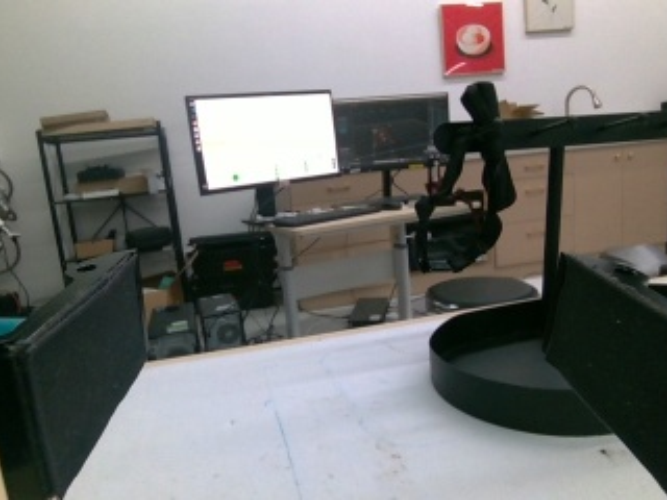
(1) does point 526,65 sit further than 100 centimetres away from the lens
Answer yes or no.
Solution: Yes.
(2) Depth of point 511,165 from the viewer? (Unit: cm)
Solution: 288.4 centimetres.
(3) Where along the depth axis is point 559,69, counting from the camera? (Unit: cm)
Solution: 337.6 centimetres.
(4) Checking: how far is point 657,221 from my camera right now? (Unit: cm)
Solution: 322.6 centimetres.
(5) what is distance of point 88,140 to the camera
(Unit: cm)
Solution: 266.1 centimetres.
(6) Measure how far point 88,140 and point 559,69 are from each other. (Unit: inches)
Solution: 128.7 inches.
